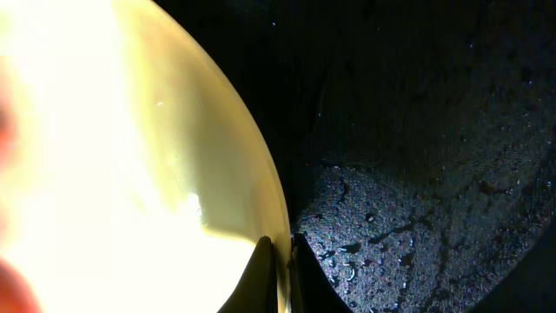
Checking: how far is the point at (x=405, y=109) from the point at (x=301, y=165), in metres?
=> Straight line: 0.039 metres.
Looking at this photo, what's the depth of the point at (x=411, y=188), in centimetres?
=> Somewhere near 10.0 centimetres.
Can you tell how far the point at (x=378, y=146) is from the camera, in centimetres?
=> It's roughly 9.6 centimetres from the lens.
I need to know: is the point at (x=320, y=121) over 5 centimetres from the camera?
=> Yes
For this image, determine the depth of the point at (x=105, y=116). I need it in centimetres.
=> The depth is 9.3 centimetres.
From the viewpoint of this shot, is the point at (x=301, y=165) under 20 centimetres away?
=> Yes
